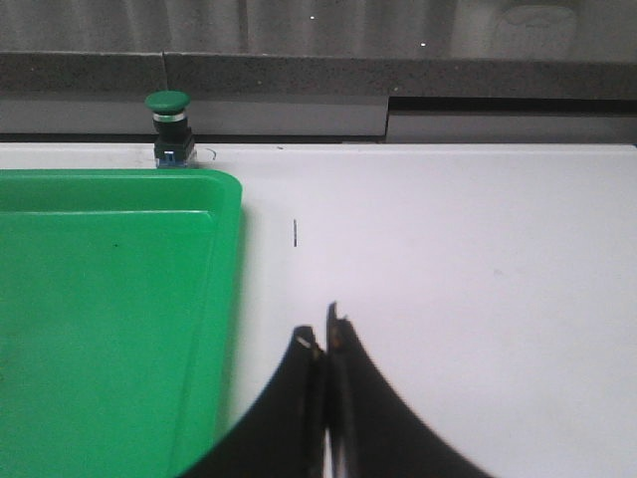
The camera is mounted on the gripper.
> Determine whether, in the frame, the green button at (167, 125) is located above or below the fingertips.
Above.
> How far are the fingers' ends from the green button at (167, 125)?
36.2 cm.
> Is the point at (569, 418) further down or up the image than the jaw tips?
Down.
